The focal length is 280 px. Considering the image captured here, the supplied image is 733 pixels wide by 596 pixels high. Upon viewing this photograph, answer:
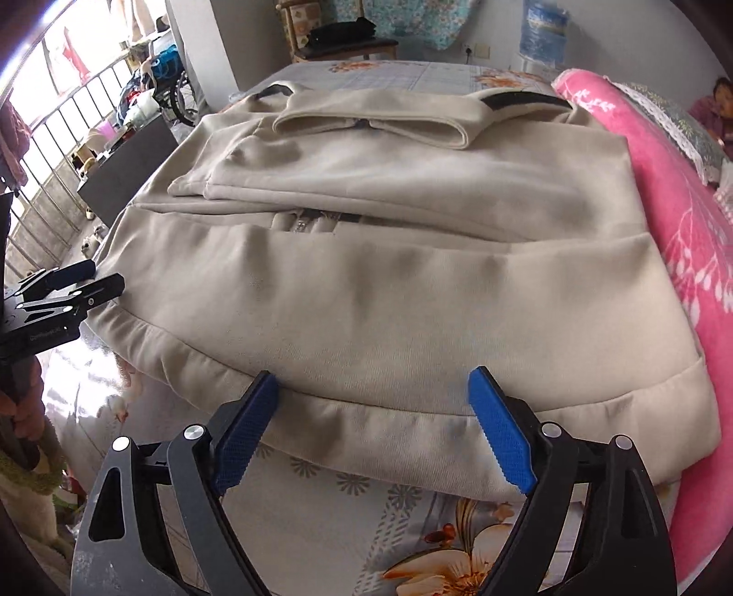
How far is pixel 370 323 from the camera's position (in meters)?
0.13

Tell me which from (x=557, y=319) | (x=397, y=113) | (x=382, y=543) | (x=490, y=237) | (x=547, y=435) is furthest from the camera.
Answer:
(x=397, y=113)

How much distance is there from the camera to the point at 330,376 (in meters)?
0.12

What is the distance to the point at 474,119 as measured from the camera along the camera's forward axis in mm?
182

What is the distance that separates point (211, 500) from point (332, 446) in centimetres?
6.6

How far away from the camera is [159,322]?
5.49 inches

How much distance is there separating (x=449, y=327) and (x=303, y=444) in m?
0.09

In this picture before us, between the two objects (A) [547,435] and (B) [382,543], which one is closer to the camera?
(A) [547,435]

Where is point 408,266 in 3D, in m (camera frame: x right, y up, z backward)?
(0.018, 0.018, -0.144)

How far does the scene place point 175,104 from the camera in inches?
45.73

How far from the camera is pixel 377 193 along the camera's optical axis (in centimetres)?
15.8

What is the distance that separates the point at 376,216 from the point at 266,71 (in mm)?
1769

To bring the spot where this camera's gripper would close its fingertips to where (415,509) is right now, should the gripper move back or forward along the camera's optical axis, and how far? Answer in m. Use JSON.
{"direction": "back", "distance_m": 0.028}

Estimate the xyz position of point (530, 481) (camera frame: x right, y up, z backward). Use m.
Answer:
(0.043, -0.049, -0.057)

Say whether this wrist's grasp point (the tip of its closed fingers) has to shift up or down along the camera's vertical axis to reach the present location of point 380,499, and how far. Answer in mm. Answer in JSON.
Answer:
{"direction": "down", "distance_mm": 54}

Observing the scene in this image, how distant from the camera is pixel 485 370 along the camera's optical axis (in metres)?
0.11

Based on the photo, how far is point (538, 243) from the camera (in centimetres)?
13.7

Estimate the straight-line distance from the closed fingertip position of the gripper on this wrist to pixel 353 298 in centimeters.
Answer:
4.1

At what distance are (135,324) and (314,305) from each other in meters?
0.13

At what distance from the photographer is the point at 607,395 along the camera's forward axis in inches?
3.85

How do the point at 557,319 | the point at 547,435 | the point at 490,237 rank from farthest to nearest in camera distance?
the point at 490,237
the point at 557,319
the point at 547,435

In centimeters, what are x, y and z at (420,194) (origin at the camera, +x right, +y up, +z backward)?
(2.7, 6.1, -15.3)

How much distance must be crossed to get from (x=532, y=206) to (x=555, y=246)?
0.03 meters

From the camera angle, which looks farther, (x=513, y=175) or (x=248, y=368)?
(x=513, y=175)

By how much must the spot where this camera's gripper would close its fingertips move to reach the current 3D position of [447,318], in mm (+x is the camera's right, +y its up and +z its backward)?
(34, 28, -5)

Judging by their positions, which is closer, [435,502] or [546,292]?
[435,502]

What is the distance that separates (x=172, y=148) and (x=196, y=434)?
150.4 centimetres
